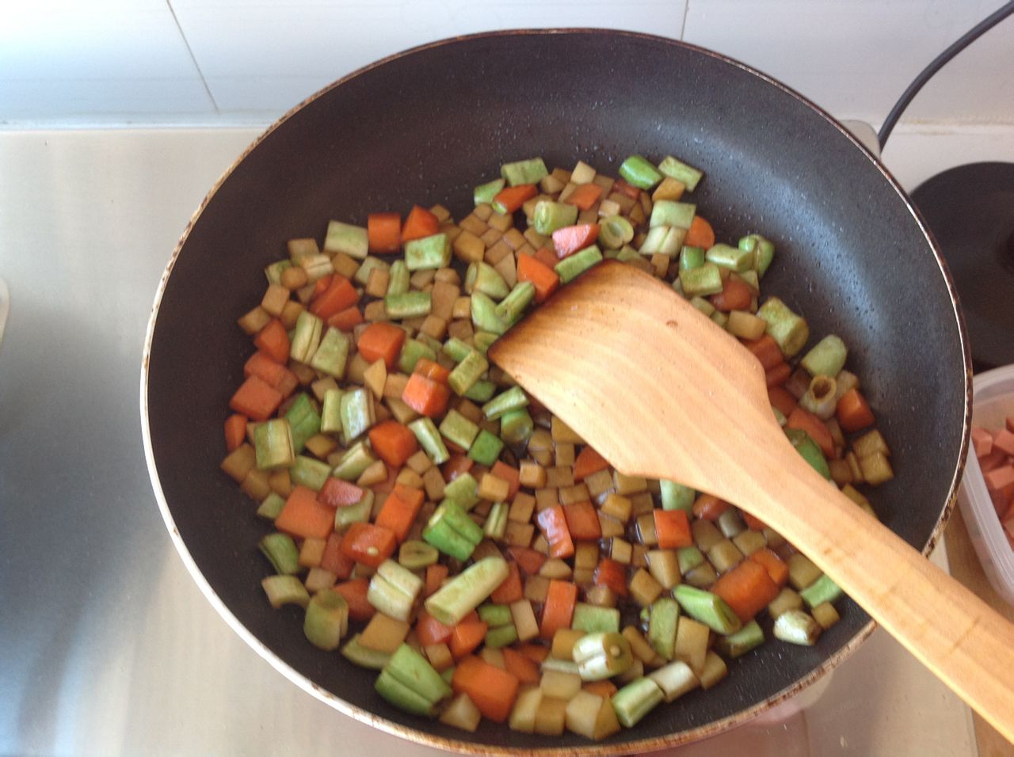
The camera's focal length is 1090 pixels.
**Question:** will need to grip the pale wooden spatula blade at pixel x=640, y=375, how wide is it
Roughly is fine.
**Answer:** Approx. 5 cm

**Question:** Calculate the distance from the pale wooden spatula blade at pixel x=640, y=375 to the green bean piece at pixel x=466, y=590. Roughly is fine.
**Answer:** Approx. 9 cm

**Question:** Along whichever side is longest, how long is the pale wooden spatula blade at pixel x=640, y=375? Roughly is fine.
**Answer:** Approx. 9 cm

